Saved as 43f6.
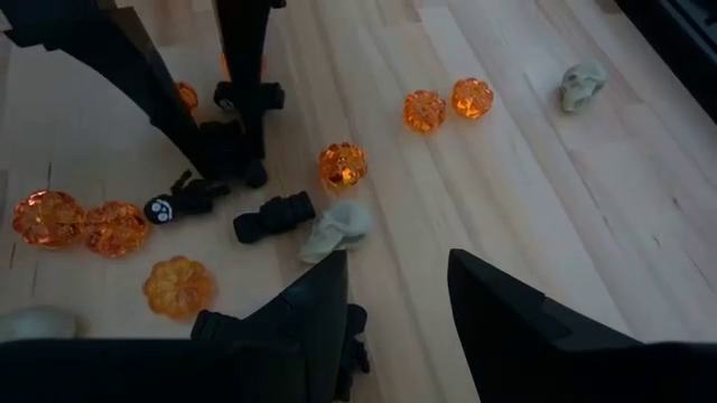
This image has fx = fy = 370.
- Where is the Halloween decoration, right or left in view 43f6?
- Left
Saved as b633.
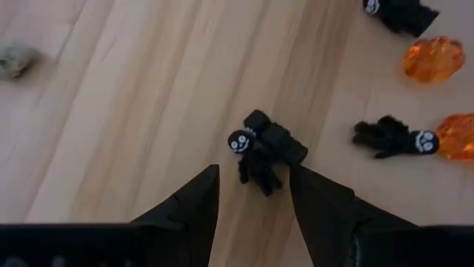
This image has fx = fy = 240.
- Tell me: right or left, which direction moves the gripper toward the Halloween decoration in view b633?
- Right
